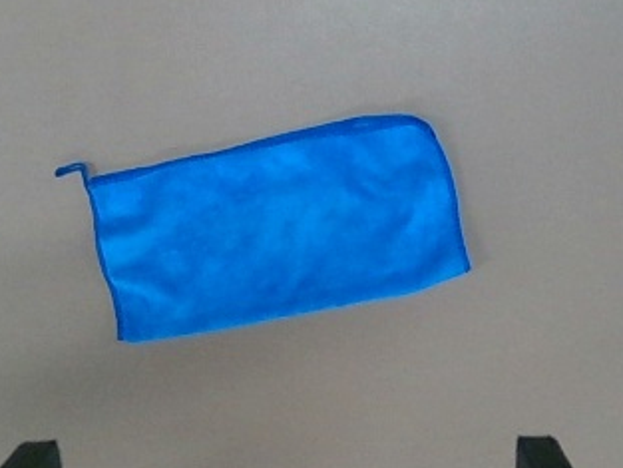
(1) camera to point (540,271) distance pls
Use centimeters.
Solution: 63.8
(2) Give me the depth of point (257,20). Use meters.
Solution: 0.605
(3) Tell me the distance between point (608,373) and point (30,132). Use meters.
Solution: 0.521
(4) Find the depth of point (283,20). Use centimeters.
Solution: 60.5
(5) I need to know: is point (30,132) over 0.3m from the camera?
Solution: yes
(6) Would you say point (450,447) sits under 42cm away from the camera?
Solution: no
